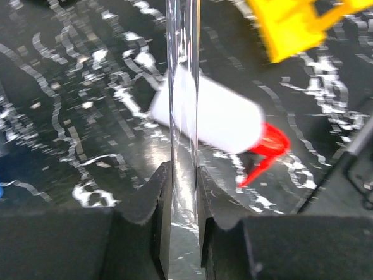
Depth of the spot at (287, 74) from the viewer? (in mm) ~316 mm
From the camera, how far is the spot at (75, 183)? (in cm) ~24.8 cm
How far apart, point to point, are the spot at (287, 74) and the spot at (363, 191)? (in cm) ~18.2 cm
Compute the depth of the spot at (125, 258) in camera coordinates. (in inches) ~2.0 in
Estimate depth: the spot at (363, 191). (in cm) ~31.5 cm
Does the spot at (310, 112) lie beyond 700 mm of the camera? no
